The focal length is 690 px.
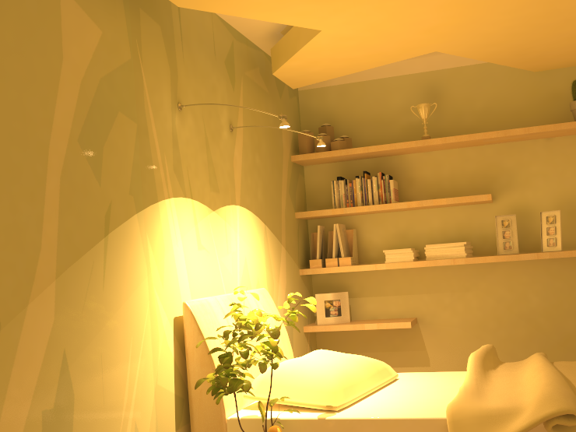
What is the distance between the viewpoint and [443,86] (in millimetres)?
4858

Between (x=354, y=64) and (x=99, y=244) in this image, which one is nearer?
(x=99, y=244)

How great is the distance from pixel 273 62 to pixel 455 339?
2.25 meters

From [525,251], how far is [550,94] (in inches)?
41.7

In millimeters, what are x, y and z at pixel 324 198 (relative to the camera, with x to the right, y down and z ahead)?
(267, -131, 5093)

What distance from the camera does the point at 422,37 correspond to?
12.0ft

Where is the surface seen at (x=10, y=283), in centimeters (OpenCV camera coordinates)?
(-83, 20, 207)

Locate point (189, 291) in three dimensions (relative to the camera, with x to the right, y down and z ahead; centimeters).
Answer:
(-45, 35, 318)

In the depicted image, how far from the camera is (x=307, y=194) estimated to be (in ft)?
16.9

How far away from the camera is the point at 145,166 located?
291 centimetres

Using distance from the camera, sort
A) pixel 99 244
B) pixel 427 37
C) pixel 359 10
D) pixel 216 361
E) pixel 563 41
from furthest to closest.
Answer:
1. pixel 563 41
2. pixel 427 37
3. pixel 359 10
4. pixel 216 361
5. pixel 99 244

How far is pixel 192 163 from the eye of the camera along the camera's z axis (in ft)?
11.0

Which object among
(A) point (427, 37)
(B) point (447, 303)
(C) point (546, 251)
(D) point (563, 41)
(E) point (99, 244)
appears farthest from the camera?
(B) point (447, 303)

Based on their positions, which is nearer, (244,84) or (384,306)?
(244,84)

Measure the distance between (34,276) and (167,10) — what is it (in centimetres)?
158

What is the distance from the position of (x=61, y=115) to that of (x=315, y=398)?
1.53m

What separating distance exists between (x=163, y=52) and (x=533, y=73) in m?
2.70

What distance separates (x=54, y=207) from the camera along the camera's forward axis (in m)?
2.30

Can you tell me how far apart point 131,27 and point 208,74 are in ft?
2.48

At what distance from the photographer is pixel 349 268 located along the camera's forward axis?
15.4 feet

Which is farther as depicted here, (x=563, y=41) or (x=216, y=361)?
(x=563, y=41)

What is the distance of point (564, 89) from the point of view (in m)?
4.61

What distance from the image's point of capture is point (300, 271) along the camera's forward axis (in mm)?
4812
